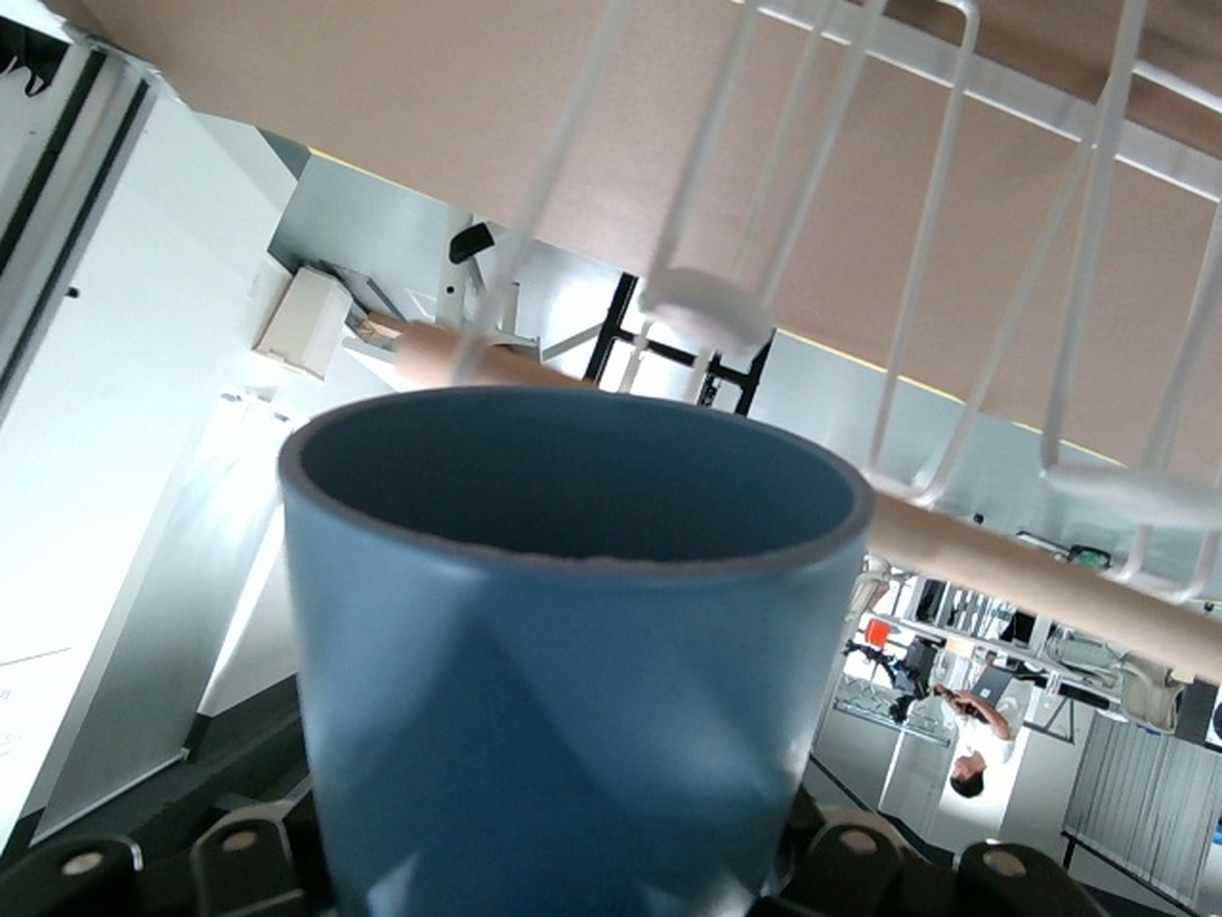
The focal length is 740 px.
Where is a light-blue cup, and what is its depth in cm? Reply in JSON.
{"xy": [569, 600], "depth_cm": 7.1}
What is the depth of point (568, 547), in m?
0.143
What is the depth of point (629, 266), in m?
0.514
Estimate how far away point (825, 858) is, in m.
0.104
